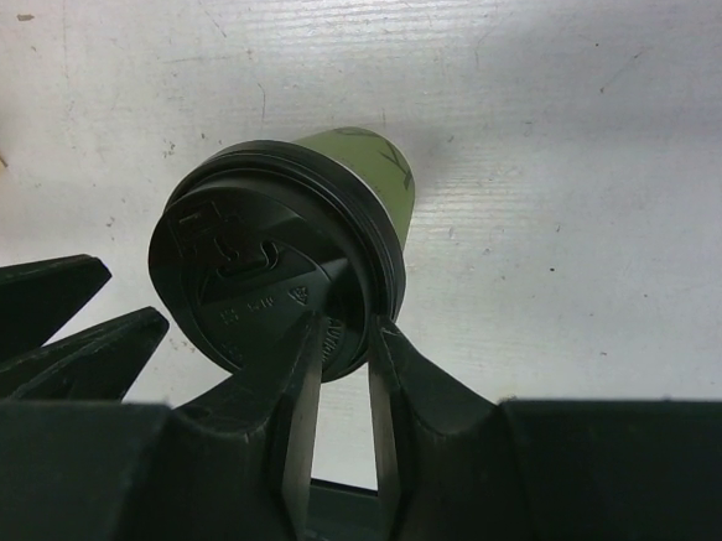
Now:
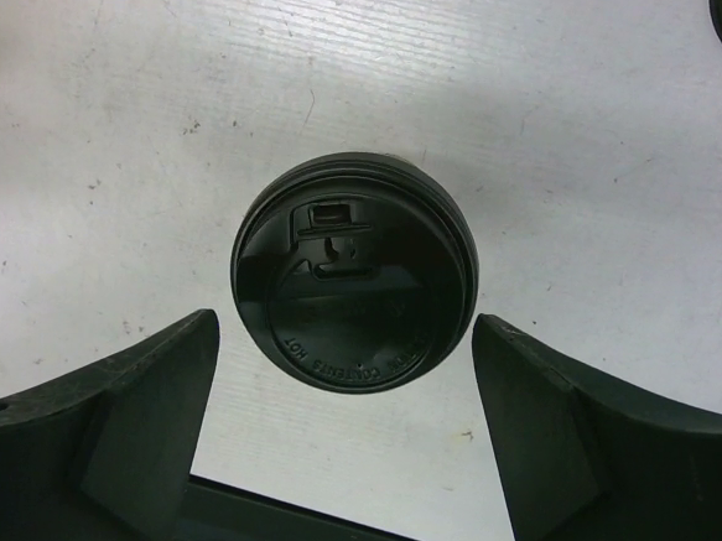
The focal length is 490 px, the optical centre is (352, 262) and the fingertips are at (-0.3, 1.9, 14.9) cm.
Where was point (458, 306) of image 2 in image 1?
[355, 280]
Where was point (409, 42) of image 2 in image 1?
[335, 6]
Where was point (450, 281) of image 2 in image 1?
[334, 256]
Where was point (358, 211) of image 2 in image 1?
[220, 206]
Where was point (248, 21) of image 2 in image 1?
[185, 34]
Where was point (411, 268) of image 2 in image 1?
[297, 250]
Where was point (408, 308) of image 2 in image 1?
[309, 291]
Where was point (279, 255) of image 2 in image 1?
[179, 262]
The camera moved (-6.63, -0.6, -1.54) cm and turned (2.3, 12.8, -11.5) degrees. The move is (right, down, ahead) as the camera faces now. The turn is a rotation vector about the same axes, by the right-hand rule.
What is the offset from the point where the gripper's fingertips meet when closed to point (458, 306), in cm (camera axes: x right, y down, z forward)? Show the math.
In image 1: (355, 280)
Lens distortion: small
Corrected for the turn = (355, 280) rotated by (-2.3, -12.8, 11.5) degrees = (239, 289)
Disparity in x = 239 - 458 = -219 px
Pixels from centre = 239 - 352 = -113 px
Depth = (focal length * move right - pixels from centre * move ahead) / disparity = (490 * (-6.63) - (-113) * (-1.54)) / (-219) = (-3248.7 - 174.02) / (-219) = -3422.72 / (-219) = 15.6 cm
Right of the camera = (x - centre x) * depth / focal length = (458 - 352) * 15.6 / 490 = 3.4 cm
Down from the camera = (y - centre y) * depth / focal length = (306 - 262) * 15.6 / 490 = 1.4 cm
From the fingertips = (right, down, depth) - fingertips = (3.4, 1.4, 15.6) - (-0.3, 1.9, 14.9) = (3.7, -0.5, 0.7) cm
Between the fingers? maybe
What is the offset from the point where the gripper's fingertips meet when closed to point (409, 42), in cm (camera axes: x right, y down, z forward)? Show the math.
In image 1: (335, 6)
Lens distortion: small
Corrected for the turn = (335, 6) rotated by (-2.3, -12.8, 11.5) degrees = (275, 16)
Disparity in x = 275 - 409 = -134 px
Pixels from centre = 275 - 352 = -77 px
Depth = (focal length * move right - pixels from centre * move ahead) / disparity = (490 * (-6.63) - (-77) * (-1.54)) / (-134) = (-3248.7 - 118.58) / (-134) = -3367.28 / (-134) = 25.1 cm
Right of the camera = (x - centre x) * depth / focal length = (409 - 352) * 25.1 / 490 = 2.9 cm
Down from the camera = (y - centre y) * depth / focal length = (42 - 262) * 25.1 / 490 = -11.3 cm
From the fingertips = (right, down, depth) - fingertips = (2.9, -11.3, 25.1) - (-0.3, 1.9, 14.9) = (3.2, -13.2, 10.2) cm
Between the fingers? no
